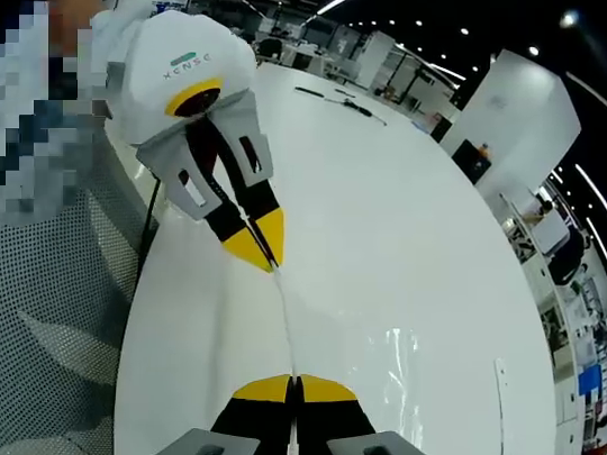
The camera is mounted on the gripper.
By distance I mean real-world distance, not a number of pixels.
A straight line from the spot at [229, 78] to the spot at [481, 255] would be 709 mm long.
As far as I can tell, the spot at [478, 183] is 1906 mm from the camera.
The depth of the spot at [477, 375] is 260 mm.
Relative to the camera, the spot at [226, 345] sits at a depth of 188 mm.
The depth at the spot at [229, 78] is 96 mm.
